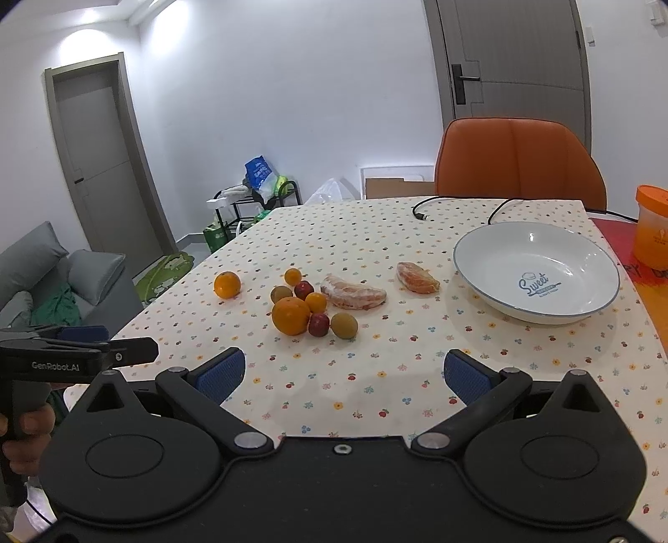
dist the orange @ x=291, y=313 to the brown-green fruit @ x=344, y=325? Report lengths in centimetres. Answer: around 5.7 centimeters
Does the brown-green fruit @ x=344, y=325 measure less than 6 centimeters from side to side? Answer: yes
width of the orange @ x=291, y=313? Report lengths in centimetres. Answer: around 4.2 centimeters
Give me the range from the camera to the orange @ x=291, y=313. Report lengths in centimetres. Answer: around 31.8 centimeters
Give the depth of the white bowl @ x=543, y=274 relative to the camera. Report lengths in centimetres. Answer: around 33.0 centimeters
